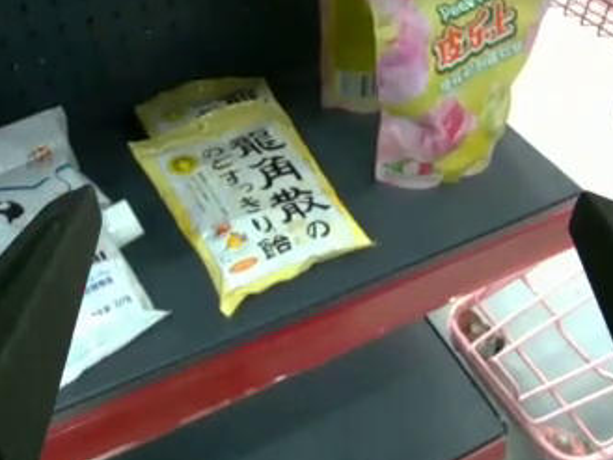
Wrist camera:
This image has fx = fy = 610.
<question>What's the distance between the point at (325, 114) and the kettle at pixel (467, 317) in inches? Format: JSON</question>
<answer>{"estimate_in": null}</answer>
